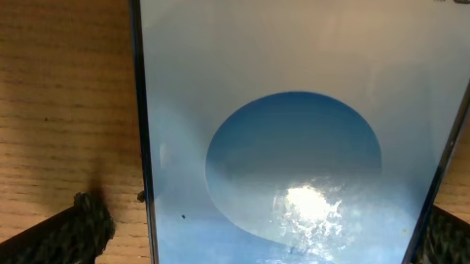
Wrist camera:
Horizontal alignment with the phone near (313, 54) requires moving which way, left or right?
For the phone near (313, 54), it's right.
